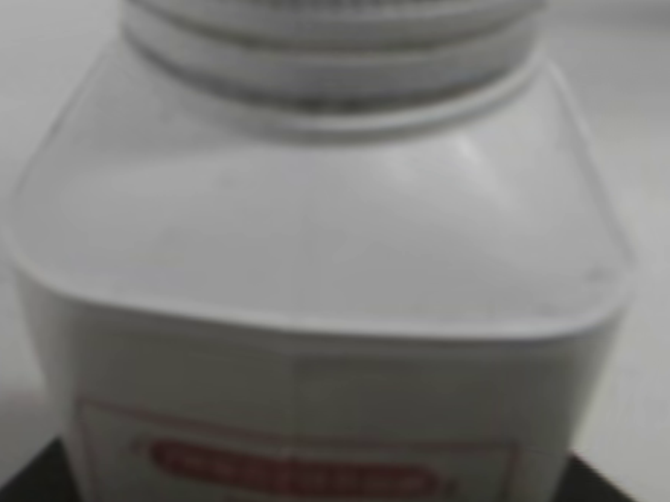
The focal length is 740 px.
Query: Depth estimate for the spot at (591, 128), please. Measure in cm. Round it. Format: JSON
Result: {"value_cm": 27}
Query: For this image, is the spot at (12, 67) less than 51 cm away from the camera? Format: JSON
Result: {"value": true}
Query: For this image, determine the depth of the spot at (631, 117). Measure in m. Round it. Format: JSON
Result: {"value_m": 0.27}
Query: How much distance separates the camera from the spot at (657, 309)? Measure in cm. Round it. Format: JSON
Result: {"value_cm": 21}
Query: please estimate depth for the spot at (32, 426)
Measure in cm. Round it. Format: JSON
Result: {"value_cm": 16}
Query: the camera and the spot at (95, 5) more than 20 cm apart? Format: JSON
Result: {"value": true}
